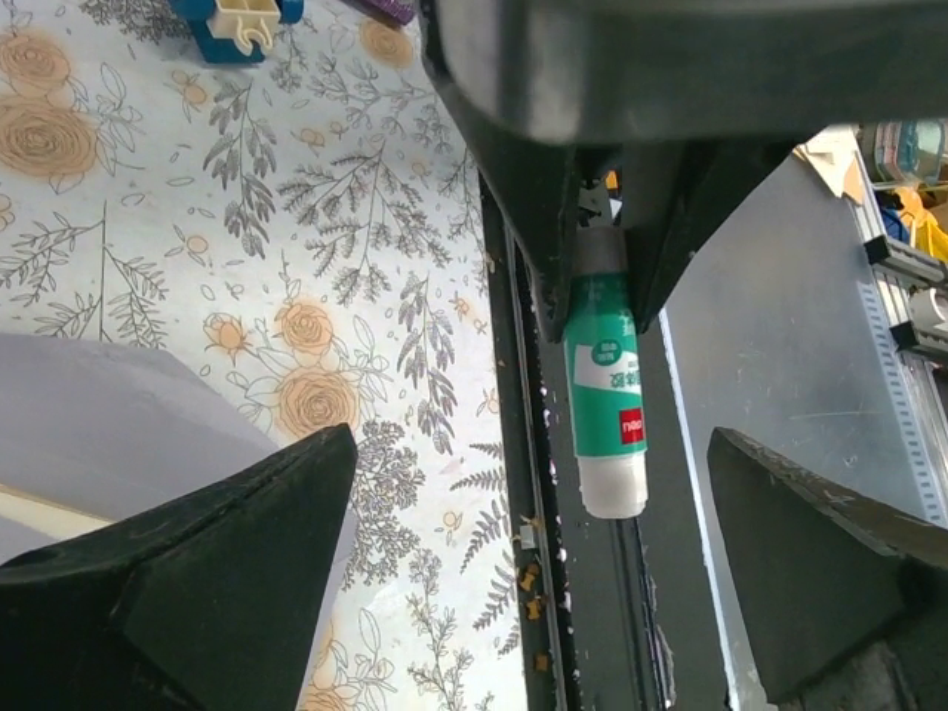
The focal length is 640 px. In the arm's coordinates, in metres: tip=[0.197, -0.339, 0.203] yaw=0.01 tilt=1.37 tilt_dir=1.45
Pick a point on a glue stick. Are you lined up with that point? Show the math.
Glue stick: at (600, 336)
Where the gripper would land if lowered straight down: (303, 556)
Error right in the picture ≈ 0.018 m
Error up in the picture ≈ 0.031 m
Picture right, in the arm's axes = (cos(yaw), sin(yaw)) = (cos(0.01), sin(0.01)) = (1.000, 0.010)
Picture up, in the arm's axes = (-sin(yaw), cos(yaw)) = (-0.010, 1.000)
Move = error right × picture right + error up × picture up = 0.018 × (1.000, 0.010) + 0.031 × (-0.010, 1.000) = (0.018, 0.031) m
Goal = tip + move = (0.197, -0.339) + (0.018, 0.031) = (0.215, -0.308) m
Distance to move = √(0.018² + 0.031²) = 0.036 m
Lined up (within 0.02 m)? 0.036 ≥ 0.02, so no
